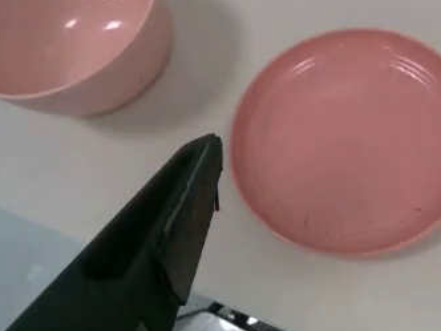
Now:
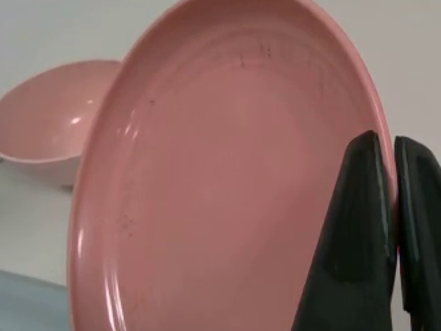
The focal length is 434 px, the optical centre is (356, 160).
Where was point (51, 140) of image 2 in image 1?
[46, 51]
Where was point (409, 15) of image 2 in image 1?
out of view
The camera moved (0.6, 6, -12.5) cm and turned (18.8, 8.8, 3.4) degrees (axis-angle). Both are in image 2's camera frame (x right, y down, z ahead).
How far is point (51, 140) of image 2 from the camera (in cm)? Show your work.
In image 1: (46, 51)
Lens distortion: too large to triangulate
Estimated depth ≈ 44.8 cm
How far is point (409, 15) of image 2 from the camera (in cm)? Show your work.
In image 1: out of view, so can't triangulate
Estimated depth ≈ 67.4 cm
